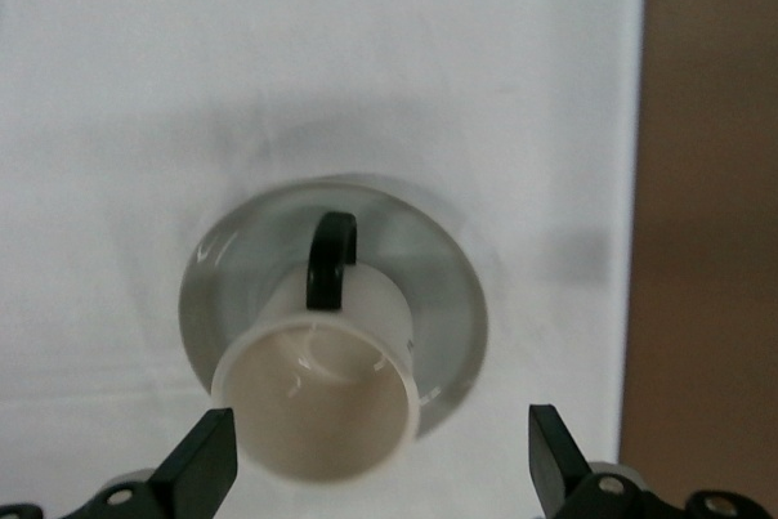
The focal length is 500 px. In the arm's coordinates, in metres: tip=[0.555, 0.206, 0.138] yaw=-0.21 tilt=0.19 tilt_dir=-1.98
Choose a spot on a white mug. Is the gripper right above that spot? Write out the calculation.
White mug: at (329, 393)
Spot straight below the gripper: (402, 271)
Offset right in the image: about -0.045 m
Offset up in the image: about -0.076 m
Image right, in the arm's axes = (cos(yaw), sin(yaw)) = (cos(-0.21), sin(-0.21)) = (0.978, -0.208)
Image up, in the arm's axes = (-sin(yaw), cos(yaw)) = (0.208, 0.978)
Move = offset right * image right + offset up * image up = -0.045 * (0.978, -0.208) + (-0.076) * (0.208, 0.978) = (-0.060, -0.065) m
Target = tip + move = (0.555, 0.206) + (-0.060, -0.065) = (0.495, 0.141) m
Distance to move = sqrt((-0.060)^2 + (-0.065)^2) = 0.088 m
Lined up (within 0.02 m)? 0.088 >= 0.02, so no
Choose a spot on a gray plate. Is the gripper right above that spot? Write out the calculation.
Gray plate: at (445, 296)
Spot straight below the gripper: (402, 271)
Offset right in the image: about 0.025 m
Offset up in the image: about -0.016 m
Image right, in the arm's axes = (cos(yaw), sin(yaw)) = (cos(-0.21), sin(-0.21)) = (0.978, -0.208)
Image up, in the arm's axes = (-sin(yaw), cos(yaw)) = (0.208, 0.978)
Move = offset right * image right + offset up * image up = 0.025 * (0.978, -0.208) + (-0.016) * (0.208, 0.978) = (0.021, -0.021) m
Target = tip + move = (0.555, 0.206) + (0.021, -0.021) = (0.576, 0.185) m
Distance to move = sqrt(0.021^2 + (-0.021)^2) = 0.030 m
Lined up (within 0.02 m)? 0.030 >= 0.02, so no
